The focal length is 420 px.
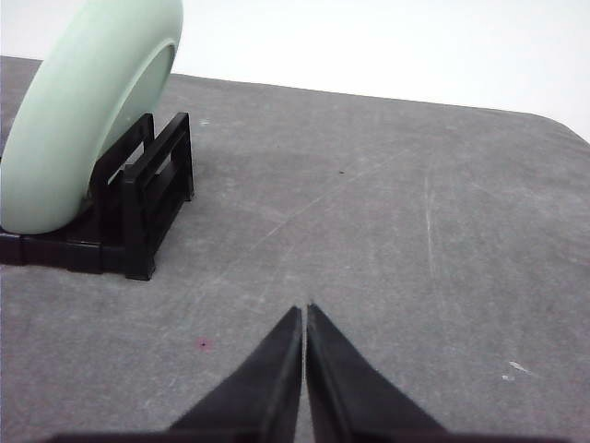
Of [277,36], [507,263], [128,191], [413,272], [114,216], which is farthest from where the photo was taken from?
[277,36]

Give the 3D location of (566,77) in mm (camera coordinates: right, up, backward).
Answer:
(408, 222, -648)

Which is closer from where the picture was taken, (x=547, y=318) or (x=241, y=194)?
(x=547, y=318)

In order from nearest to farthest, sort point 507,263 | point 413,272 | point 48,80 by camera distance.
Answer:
point 48,80 < point 413,272 < point 507,263

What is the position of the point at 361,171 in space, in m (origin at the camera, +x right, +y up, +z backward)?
(0.065, 0.054, -0.463)

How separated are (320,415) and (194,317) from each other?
18.5cm

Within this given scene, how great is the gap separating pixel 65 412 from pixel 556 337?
29.8 centimetres

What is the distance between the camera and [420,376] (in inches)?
9.70

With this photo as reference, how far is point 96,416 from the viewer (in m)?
0.207

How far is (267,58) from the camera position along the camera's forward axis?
2.184ft

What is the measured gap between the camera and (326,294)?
29.5cm

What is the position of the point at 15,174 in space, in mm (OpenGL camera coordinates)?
(-141, 22, -205)

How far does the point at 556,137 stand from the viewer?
2.033 feet

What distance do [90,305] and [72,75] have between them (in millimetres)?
143

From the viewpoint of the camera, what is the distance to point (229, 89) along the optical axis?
0.658 meters

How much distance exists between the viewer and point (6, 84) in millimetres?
576

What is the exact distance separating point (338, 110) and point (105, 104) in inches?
17.81

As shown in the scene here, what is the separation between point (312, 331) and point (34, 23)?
0.775m

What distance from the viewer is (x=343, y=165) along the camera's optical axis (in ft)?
1.541

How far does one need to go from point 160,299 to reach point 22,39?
2.080 feet

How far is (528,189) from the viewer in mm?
466

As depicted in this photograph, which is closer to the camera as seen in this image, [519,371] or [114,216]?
[519,371]
